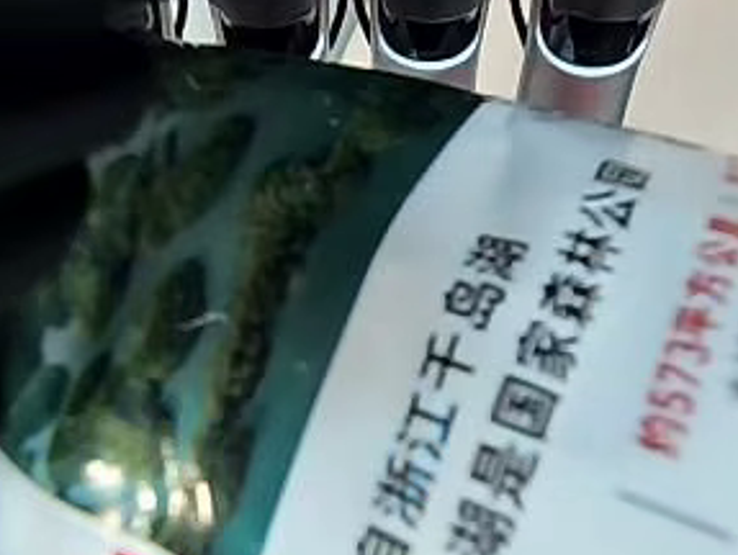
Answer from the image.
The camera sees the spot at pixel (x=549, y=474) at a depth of 6.0cm.
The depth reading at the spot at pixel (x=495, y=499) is 6.0cm.
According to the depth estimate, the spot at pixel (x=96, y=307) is 7.5cm from the camera.
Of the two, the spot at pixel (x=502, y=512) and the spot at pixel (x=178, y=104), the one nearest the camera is the spot at pixel (x=502, y=512).
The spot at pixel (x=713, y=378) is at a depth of 6.1cm.
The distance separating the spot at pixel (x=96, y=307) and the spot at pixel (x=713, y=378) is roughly 5.5cm.
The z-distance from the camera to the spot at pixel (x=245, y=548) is 6.4cm.
